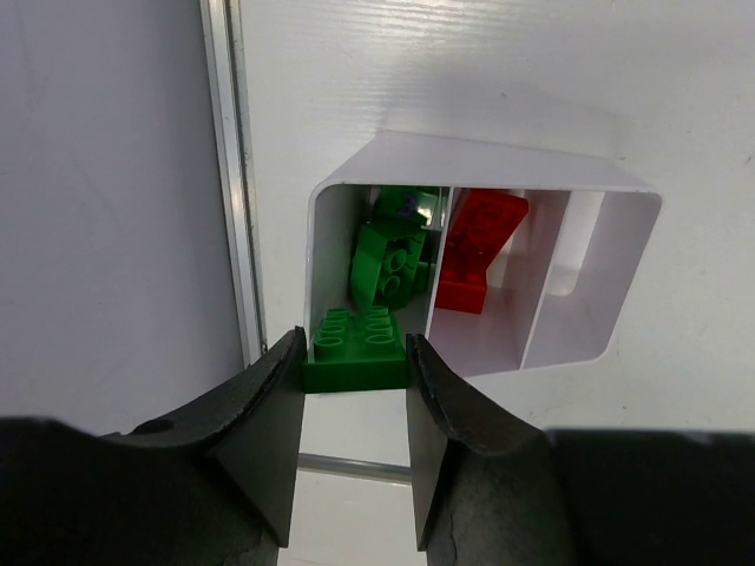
| TCP lateral offset to the metal rail at (236,177) | 9 cm to the left |
| jaw tip to the red block at (478,242) distance | 14 cm |
| gripper-closest of the white three-compartment tray at (509,172) and the green lego block at (358,344) | The green lego block |
| the metal rail at (236,177) along-axis offset from the gripper tips | 17 cm |
